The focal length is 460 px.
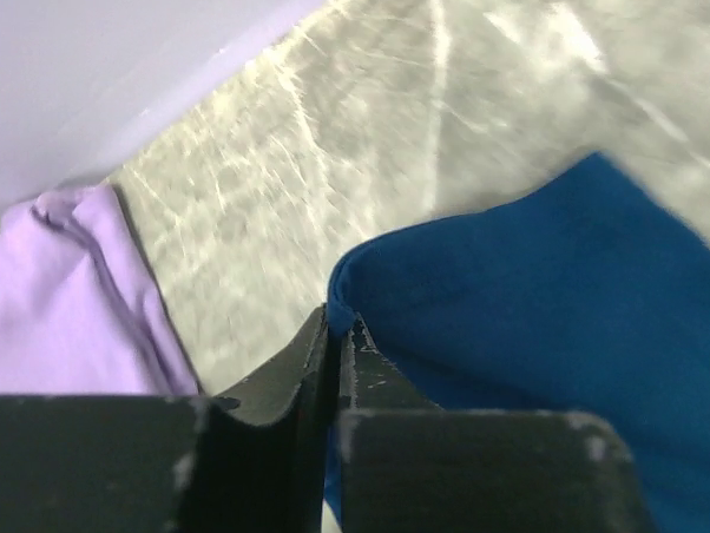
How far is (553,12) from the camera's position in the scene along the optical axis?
0.17m

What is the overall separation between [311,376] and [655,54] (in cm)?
17.2

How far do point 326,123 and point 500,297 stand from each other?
10.1cm

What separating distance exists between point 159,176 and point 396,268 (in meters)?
0.12

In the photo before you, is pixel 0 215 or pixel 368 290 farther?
pixel 0 215

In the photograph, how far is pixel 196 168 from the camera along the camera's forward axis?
0.21 m

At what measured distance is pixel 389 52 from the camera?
18.8 centimetres

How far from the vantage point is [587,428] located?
3.3 cm

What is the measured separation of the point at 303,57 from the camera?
19.6cm

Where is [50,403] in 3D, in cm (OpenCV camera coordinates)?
(-2.3, 1.0, 3.4)

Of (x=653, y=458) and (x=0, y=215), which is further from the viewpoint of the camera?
(x=0, y=215)

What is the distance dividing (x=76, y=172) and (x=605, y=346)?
0.788 feet

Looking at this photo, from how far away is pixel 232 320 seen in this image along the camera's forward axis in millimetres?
208

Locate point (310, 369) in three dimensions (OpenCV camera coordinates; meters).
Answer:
(-0.009, 0.021, 0.094)

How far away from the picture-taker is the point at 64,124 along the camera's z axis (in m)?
0.19

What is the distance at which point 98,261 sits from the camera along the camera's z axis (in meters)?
0.21

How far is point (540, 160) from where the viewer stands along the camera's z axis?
0.579 ft

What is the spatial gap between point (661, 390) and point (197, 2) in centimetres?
23.1

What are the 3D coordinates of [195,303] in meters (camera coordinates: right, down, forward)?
(-0.073, 0.017, 0.212)

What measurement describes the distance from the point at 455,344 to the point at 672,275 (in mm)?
83

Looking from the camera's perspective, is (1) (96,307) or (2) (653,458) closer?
(2) (653,458)
